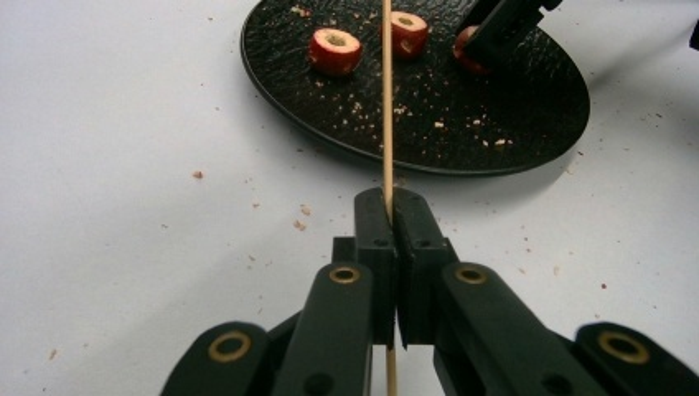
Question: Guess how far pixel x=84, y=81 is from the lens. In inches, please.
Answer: 8

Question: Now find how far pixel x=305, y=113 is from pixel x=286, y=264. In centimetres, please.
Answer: 7

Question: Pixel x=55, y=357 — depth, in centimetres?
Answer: 12

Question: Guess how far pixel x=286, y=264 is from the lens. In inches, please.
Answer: 6

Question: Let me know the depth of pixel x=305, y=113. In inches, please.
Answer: 7

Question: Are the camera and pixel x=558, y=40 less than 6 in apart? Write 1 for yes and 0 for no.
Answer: 0

